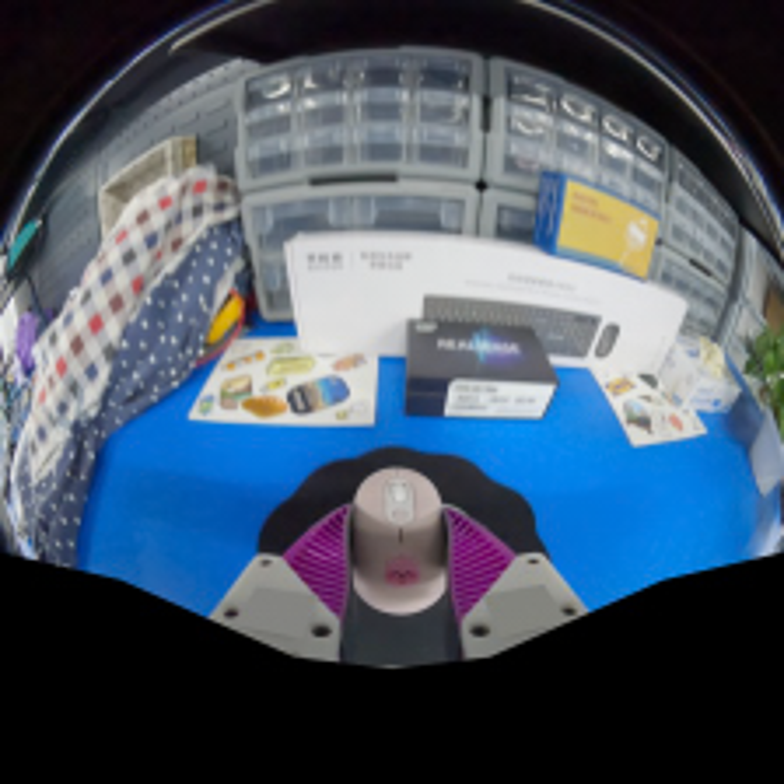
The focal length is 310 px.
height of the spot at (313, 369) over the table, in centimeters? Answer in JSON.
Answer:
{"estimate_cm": 0.0}
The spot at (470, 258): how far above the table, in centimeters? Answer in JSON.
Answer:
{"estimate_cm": 12.7}
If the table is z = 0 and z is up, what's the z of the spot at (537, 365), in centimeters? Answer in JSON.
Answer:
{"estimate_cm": 5.2}
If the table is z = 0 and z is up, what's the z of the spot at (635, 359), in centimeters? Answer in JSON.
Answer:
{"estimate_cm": 2.7}
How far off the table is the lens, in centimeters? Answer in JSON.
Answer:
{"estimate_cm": 22.1}
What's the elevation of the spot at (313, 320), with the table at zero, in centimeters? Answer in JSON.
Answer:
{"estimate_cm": 5.0}
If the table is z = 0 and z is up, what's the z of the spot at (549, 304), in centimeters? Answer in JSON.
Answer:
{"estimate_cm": 8.7}
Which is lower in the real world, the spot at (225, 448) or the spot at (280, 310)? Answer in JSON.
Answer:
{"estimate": "spot at (225, 448)"}
